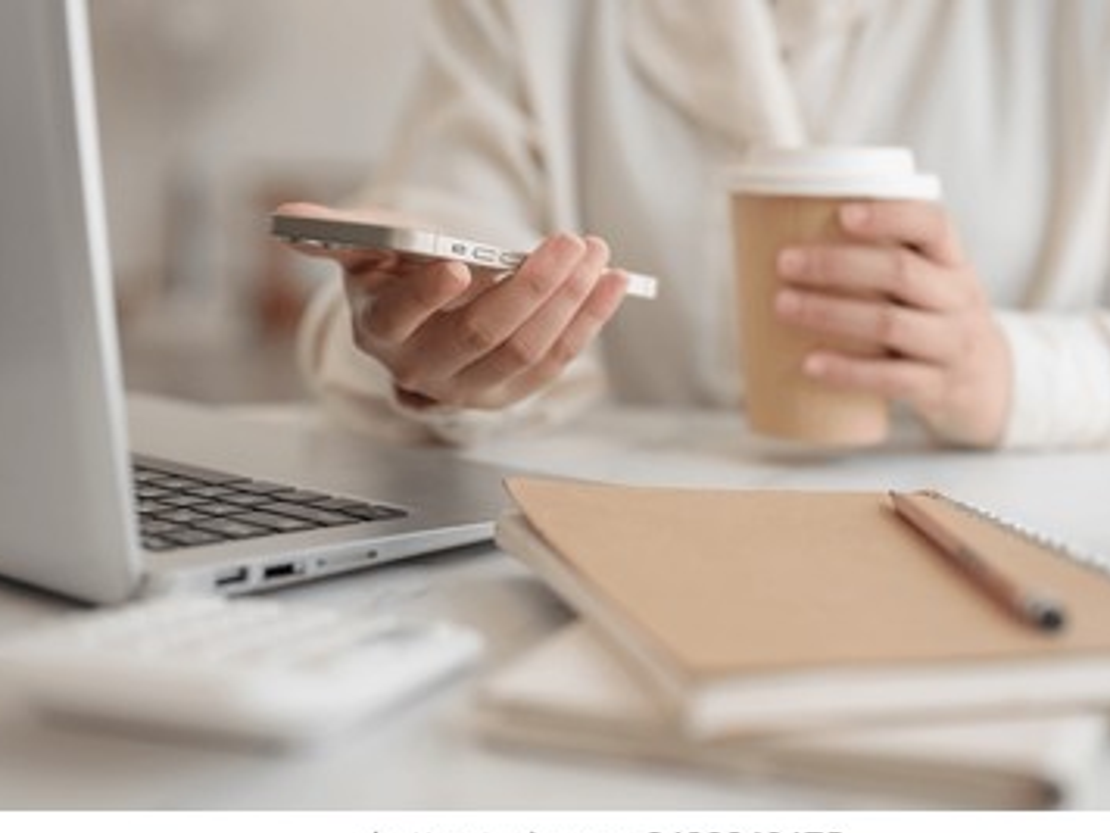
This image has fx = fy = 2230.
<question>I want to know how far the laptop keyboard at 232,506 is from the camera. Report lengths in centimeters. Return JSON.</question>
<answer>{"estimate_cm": 75.5}</answer>
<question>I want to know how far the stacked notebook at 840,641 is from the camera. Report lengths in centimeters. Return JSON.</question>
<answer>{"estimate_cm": 58.4}</answer>
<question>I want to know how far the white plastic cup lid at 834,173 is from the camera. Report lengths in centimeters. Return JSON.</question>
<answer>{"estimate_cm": 90.3}</answer>
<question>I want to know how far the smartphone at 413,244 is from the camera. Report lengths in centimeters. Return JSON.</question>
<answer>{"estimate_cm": 75.2}</answer>
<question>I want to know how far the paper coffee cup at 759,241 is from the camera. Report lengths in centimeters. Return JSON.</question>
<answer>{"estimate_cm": 93.9}</answer>
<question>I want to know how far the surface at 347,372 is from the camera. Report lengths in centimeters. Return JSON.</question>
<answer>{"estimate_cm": 105.4}</answer>
